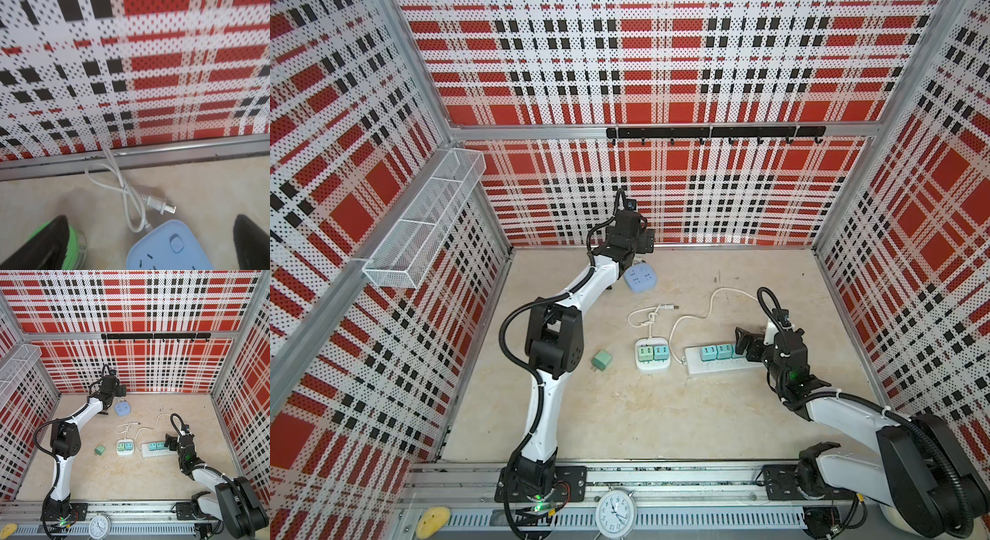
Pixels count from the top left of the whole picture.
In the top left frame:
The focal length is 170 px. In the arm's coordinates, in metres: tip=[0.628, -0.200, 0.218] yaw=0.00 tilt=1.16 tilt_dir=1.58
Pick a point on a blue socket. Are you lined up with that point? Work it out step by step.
Blue socket: pixel (169, 255)
Spot straight below the gripper: (153, 258)
Error right in the image ≈ 0.021 m
Error up in the image ≈ 0.003 m
Image right, in the arm's axes = (cos(yaw), sin(yaw)) = (cos(0.00), sin(0.00)) = (1.000, 0.000)
Image up, in the arm's axes = (-sin(yaw), cos(yaw)) = (0.000, 1.000)
Move = error right * image right + error up * image up = 0.021 * (1.000, 0.000) + 0.003 * (0.000, 1.000) = (0.021, 0.003) m
Target = tip + move = (0.628, -0.200) + (0.021, 0.003) = (0.649, -0.197) m
Length of the move = sqrt(0.021^2 + 0.003^2) = 0.021 m
Lined up (within 0.02 m)? 0.021 >= 0.02, so no
